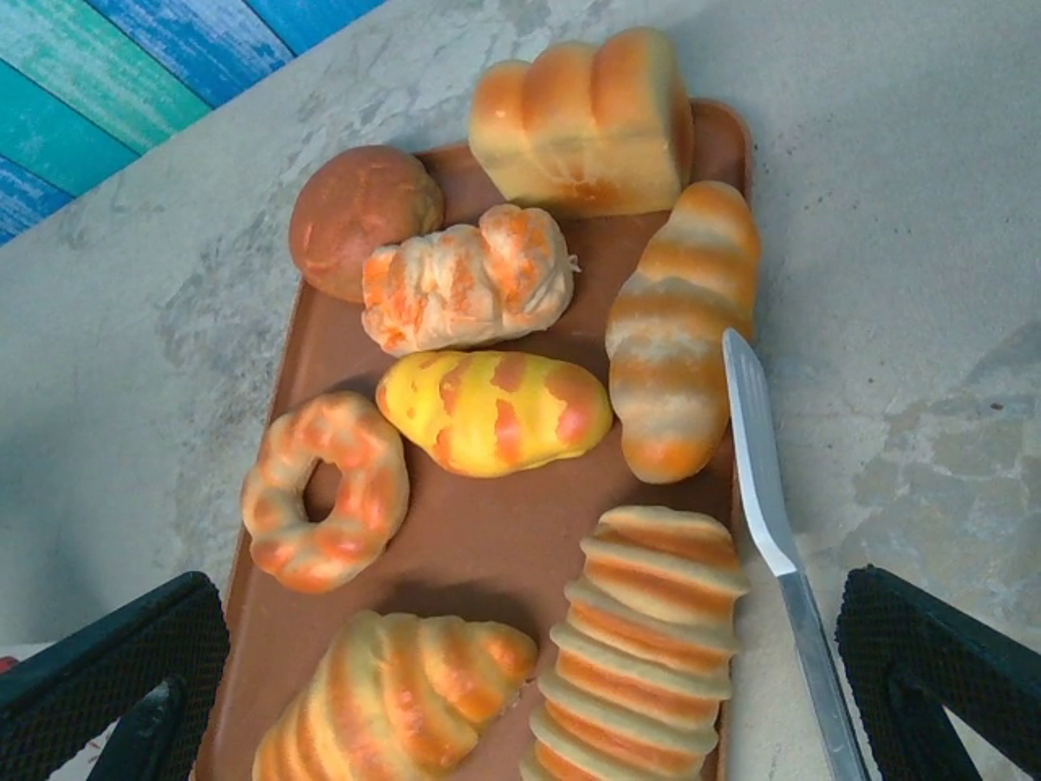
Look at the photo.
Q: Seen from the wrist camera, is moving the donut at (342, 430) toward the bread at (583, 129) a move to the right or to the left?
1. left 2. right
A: 2
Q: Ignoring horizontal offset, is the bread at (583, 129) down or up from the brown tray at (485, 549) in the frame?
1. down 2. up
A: 2
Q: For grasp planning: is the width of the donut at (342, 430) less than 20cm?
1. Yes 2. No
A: 1
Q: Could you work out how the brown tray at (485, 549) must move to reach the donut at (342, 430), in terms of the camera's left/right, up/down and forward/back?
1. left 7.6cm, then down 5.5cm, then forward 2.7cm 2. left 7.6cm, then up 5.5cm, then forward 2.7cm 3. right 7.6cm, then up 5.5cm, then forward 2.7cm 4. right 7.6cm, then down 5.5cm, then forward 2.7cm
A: 2
